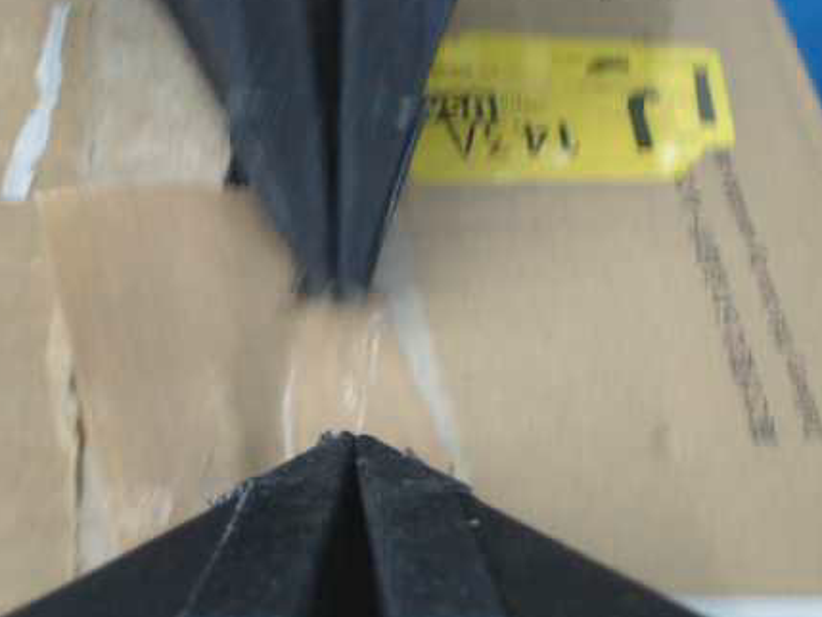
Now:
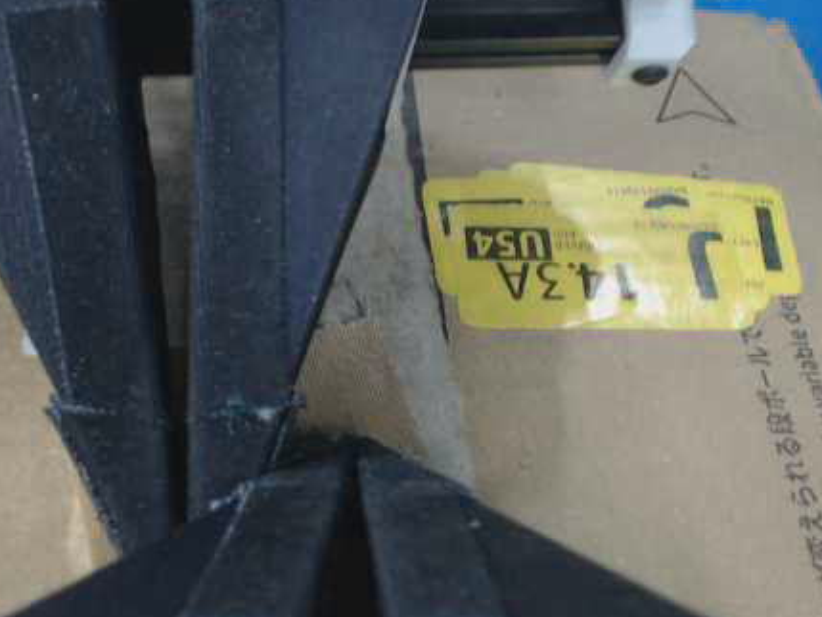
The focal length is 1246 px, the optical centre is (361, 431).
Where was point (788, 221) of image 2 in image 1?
[724, 79]
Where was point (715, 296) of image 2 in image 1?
[651, 148]
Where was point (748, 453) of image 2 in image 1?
[678, 281]
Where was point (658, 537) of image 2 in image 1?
[590, 353]
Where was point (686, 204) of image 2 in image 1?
[626, 65]
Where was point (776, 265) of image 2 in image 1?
[711, 120]
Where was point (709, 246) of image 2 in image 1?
[648, 103]
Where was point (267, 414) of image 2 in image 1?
moved
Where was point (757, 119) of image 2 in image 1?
out of view
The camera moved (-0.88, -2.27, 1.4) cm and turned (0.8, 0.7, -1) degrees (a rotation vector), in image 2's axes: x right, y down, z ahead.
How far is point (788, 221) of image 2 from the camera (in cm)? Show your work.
Match in image 1: (724, 79)
Lens distortion: small
Corrected for the turn = (724, 79) rotated by (-0.8, -0.7, 1) degrees = (712, 105)
Disparity in y = 105 - 221 = -116 px
Pixels from centre = 105 - 431 = -326 px
Depth = (focal length * move down - pixels from centre * move ahead) / disparity = (1246 * (-2.27) - (-326) * 1.4) / (-116) = (-2828.42 - (-456.4)) / (-116) = -2372.02 / (-116) = 20.4 cm
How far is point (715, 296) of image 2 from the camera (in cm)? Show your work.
Match in image 1: (651, 148)
Lens distortion: small
Corrected for the turn = (651, 148) rotated by (-0.8, -0.7, 1) degrees = (639, 172)
Disparity in y = 172 - 296 = -124 px
Pixels from centre = 172 - 431 = -259 px
Depth = (focal length * move down - pixels from centre * move ahead) / disparity = (1246 * (-2.27) - (-259) * 1.4) / (-124) = (-2828.42 - (-362.6)) / (-124) = -2465.82 / (-124) = 19.9 cm
